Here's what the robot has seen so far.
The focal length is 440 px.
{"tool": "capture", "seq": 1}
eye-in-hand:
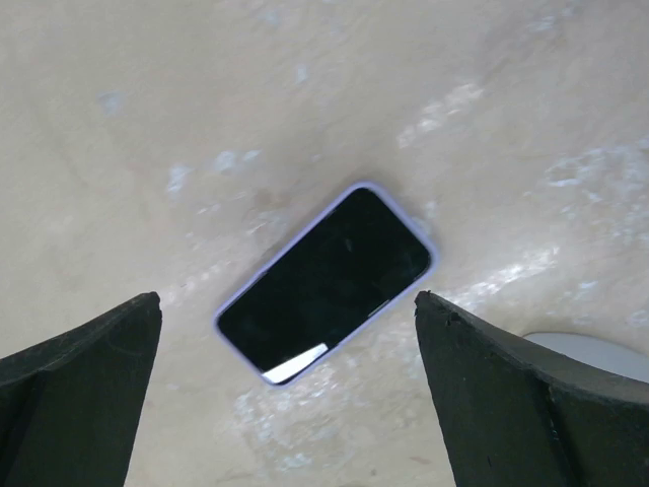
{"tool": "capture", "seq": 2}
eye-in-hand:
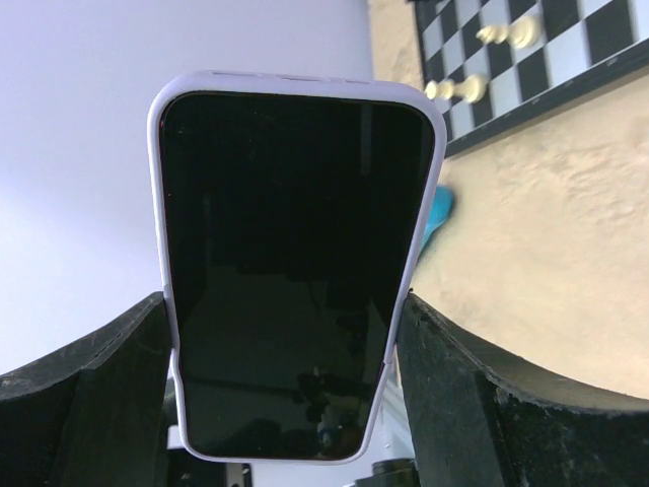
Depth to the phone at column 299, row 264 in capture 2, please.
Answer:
~12.5 cm.
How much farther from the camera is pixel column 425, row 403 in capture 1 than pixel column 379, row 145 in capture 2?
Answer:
20.4 cm.
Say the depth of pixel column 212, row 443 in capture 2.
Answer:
~16.5 cm.
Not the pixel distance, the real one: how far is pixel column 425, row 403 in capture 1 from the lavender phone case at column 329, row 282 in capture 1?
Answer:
~11.3 cm.
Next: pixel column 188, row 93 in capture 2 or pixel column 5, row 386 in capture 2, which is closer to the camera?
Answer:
Pixel column 5, row 386 in capture 2.
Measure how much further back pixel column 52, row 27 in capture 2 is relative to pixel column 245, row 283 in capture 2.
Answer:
~54.2 cm.
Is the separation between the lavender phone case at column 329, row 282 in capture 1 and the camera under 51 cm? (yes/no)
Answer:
Yes.
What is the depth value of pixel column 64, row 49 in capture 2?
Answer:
~67.5 cm.
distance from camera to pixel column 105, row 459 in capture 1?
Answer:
~10.0 cm.
